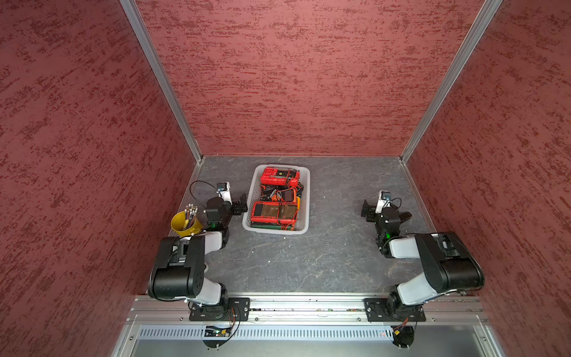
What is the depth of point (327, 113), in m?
1.045
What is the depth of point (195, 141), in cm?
117.9
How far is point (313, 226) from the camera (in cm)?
96.3
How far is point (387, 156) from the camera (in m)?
1.251
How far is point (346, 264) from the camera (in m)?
0.859
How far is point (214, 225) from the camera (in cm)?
72.9
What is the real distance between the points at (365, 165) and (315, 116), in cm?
39.9
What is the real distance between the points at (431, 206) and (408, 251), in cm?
55.9
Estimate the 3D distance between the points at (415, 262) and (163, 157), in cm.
114.3
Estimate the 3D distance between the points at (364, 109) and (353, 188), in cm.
38.9
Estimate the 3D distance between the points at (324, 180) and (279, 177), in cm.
28.0
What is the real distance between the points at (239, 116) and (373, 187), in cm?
76.3
